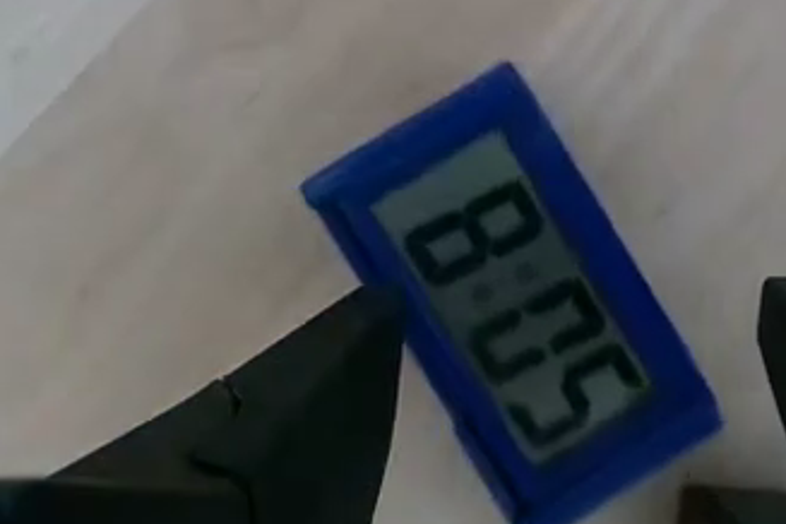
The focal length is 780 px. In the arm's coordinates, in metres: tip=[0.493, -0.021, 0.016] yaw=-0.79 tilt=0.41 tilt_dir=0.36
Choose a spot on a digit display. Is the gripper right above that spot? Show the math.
Digit display: at (515, 299)
Where the gripper would land: (570, 302)
Error right in the image ≈ -0.008 m
Error up in the image ≈ 0.001 m
Image right, in the arm's axes = (cos(yaw), sin(yaw)) = (cos(-0.79), sin(-0.79)) = (0.704, -0.710)
Image up, in the arm's axes = (-sin(yaw), cos(yaw)) = (0.710, 0.704)
Move = error right * image right + error up * image up = -0.008 * (0.704, -0.710) + 0.001 * (0.710, 0.704) = (-0.005, 0.006) m
Goal = tip + move = (0.493, -0.021) + (-0.005, 0.006) = (0.488, -0.015) m
Length of the move = sqrt((-0.005)^2 + 0.006^2) = 0.008 m
Lined up (within 0.02 m)? 0.008 < 0.02, so yes
